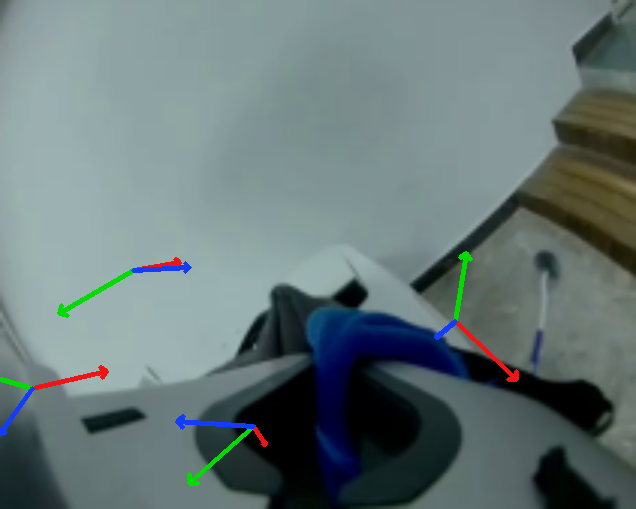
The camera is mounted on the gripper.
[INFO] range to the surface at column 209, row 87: 39.7 centimetres
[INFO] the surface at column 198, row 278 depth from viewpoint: 68.4 centimetres
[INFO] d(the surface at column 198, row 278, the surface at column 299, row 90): 66.7 centimetres
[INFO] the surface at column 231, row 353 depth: 90.6 centimetres
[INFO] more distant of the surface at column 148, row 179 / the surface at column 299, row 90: The surface at column 148, row 179
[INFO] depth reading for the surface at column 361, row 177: 53.7 centimetres
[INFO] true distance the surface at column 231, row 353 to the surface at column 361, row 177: 95.6 centimetres
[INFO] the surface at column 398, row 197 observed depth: 57.2 centimetres
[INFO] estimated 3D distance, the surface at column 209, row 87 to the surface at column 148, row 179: 31.5 centimetres
